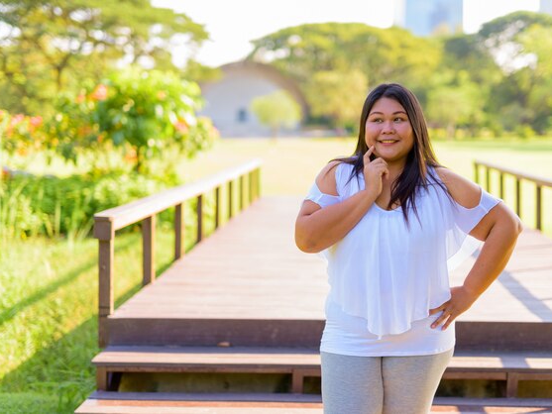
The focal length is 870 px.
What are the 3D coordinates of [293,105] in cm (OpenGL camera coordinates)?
(101, 574, -4899)

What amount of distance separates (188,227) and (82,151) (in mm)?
1497

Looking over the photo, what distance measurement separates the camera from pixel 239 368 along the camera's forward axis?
12.3 feet

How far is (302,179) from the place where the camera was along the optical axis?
699 inches

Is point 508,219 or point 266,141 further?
point 266,141

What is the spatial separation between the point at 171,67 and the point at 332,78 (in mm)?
18141

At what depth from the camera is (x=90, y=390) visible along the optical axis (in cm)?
429

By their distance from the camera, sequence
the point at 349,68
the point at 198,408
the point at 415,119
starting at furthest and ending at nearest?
the point at 349,68, the point at 198,408, the point at 415,119

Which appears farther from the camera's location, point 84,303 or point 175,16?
point 175,16

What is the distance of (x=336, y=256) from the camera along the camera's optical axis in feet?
7.20

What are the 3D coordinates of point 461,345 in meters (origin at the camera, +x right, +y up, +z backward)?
(0.85, -0.64, -3.97)

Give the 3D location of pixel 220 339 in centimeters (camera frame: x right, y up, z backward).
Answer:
(-26, -62, -407)

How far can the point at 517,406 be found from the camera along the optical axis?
11.8 ft

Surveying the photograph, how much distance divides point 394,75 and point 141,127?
165 feet

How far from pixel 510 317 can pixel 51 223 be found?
5386 millimetres

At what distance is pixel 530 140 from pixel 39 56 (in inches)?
1235

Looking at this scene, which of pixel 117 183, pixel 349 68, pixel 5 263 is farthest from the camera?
pixel 349 68

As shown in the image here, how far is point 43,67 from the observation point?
1913cm

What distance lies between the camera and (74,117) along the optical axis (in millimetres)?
9143

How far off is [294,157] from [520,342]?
22053 mm

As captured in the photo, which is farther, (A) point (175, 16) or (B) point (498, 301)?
(A) point (175, 16)

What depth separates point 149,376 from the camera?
13.1 ft

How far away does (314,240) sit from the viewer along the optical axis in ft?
7.10
